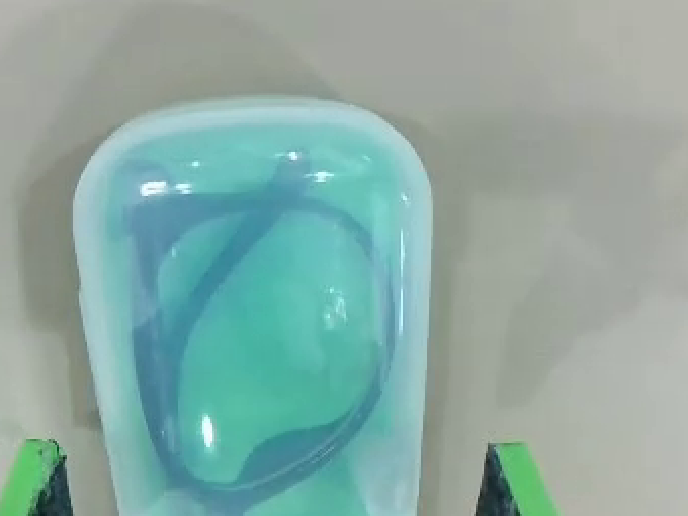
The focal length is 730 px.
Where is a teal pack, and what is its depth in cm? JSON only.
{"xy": [251, 229], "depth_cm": 12.8}
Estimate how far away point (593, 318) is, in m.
0.160
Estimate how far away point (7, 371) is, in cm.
15.3
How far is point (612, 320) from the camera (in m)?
0.161
